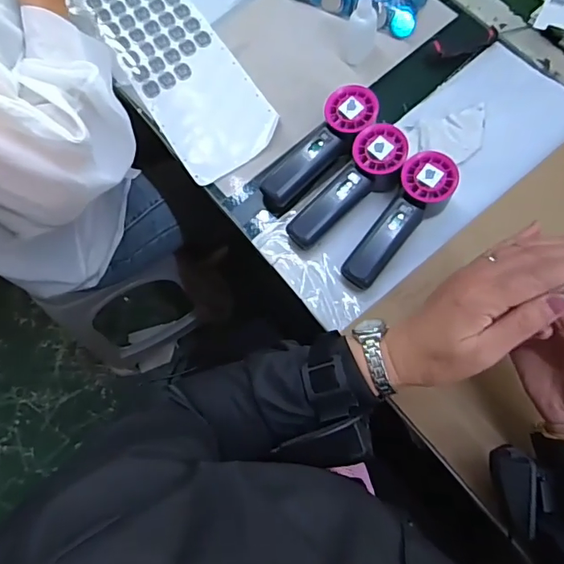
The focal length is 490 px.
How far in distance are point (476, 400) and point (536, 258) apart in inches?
7.36

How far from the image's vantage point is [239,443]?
40.6 centimetres

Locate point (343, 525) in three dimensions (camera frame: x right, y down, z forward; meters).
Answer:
(0.036, 0.144, 0.292)

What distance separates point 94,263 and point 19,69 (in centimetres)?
28.2

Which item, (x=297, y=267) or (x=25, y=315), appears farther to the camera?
(x=25, y=315)

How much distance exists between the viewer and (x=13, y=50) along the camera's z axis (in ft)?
1.601

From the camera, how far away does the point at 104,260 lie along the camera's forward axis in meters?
0.720

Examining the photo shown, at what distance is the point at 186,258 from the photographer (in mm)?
1175

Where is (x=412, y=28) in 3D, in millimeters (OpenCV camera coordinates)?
(162, -315, 611)

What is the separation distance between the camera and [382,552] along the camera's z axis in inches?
11.50

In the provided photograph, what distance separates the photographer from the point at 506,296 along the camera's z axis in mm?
334

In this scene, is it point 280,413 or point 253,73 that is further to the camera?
point 253,73

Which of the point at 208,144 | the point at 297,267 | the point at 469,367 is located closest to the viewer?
the point at 469,367

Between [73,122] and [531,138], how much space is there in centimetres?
49.1

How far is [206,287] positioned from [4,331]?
571 mm

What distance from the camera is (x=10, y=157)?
0.449 m

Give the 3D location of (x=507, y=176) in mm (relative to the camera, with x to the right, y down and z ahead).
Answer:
(251, -118, 548)

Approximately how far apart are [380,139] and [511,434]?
321 millimetres

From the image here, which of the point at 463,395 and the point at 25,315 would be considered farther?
the point at 25,315

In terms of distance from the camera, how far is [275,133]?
0.582 metres

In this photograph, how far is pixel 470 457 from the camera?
46.1 cm

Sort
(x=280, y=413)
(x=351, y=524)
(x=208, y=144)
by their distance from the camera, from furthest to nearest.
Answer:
1. (x=208, y=144)
2. (x=280, y=413)
3. (x=351, y=524)

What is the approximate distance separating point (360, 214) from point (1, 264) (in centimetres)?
46.6
